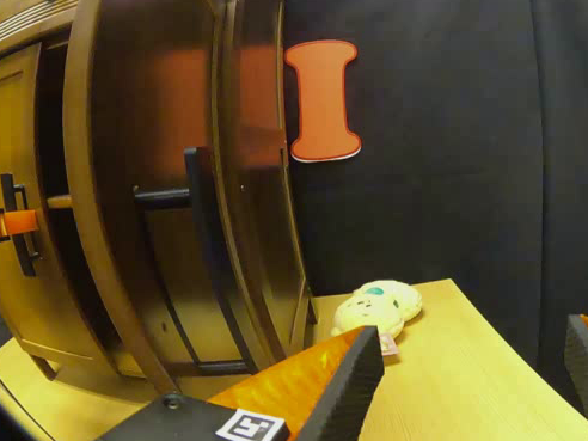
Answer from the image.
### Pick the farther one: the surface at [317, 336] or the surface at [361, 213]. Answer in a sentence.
It would be the surface at [361, 213].

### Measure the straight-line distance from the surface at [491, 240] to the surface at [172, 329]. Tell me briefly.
roughly 89.5 cm

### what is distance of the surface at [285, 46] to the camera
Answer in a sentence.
The camera is 85.0 cm from the surface at [285, 46].

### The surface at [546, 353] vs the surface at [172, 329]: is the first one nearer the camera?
No

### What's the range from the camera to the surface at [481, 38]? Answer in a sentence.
I'd estimate 76.1 cm.

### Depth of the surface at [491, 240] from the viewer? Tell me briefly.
Roughly 87.3 cm from the viewpoint.

